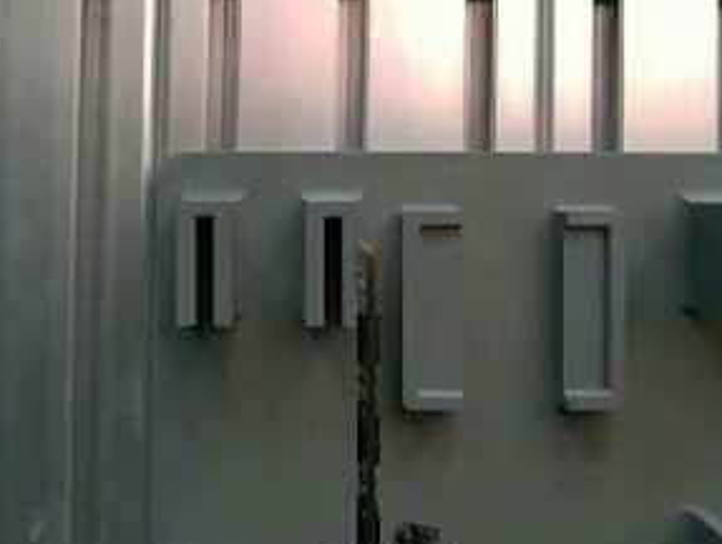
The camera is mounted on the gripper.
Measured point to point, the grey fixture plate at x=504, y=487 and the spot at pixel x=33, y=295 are 154 millimeters apart.
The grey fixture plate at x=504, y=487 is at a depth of 311 millimeters.
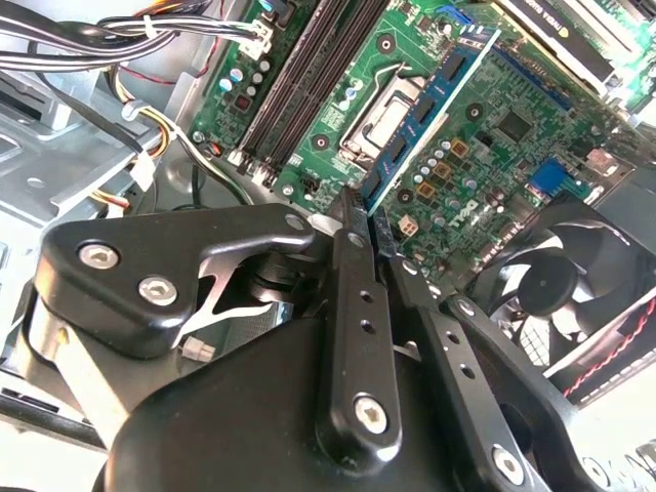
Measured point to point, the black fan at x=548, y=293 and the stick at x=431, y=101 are 132 millimeters apart.
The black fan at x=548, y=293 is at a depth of 218 millimeters.
